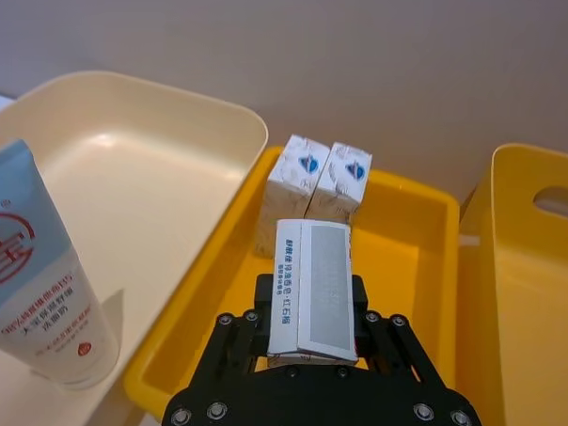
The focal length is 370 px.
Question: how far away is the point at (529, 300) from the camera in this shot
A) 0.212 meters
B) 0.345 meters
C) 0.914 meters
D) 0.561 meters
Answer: B

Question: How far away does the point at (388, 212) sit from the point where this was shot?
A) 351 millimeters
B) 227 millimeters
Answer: A

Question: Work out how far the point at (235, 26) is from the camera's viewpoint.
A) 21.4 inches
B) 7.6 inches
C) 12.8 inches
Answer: C

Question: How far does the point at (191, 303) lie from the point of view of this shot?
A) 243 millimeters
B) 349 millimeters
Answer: A

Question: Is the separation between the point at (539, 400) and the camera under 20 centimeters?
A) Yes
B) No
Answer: B

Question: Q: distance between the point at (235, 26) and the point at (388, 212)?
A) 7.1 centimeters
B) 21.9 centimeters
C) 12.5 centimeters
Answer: B

